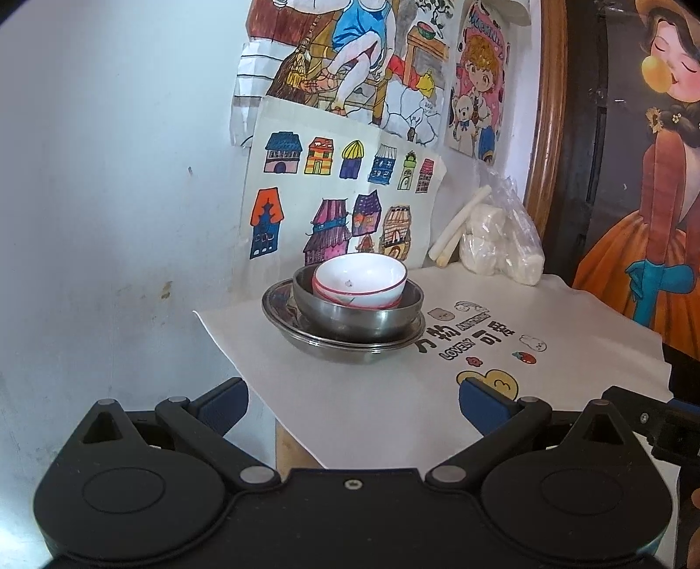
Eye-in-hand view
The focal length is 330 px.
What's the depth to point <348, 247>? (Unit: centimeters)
46.4 centimeters
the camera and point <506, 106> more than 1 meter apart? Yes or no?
No
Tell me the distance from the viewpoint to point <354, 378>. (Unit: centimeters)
27.3 centimeters
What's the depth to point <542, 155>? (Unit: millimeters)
671 millimeters
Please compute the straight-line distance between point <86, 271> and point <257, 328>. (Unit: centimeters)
18.7 centimeters
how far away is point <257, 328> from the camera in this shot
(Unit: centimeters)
32.2 centimeters
